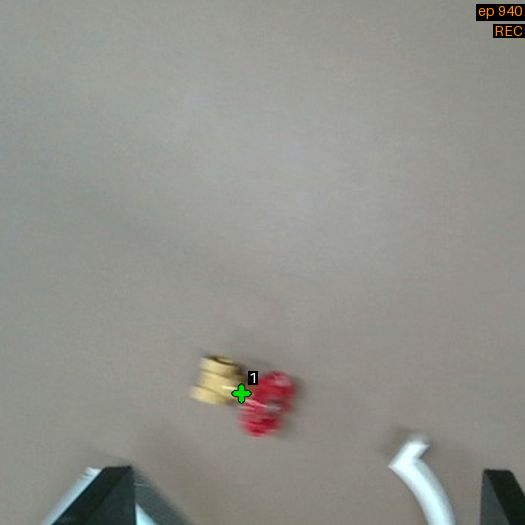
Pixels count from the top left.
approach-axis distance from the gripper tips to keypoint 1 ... 28.9 centimetres.
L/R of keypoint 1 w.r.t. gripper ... Left.
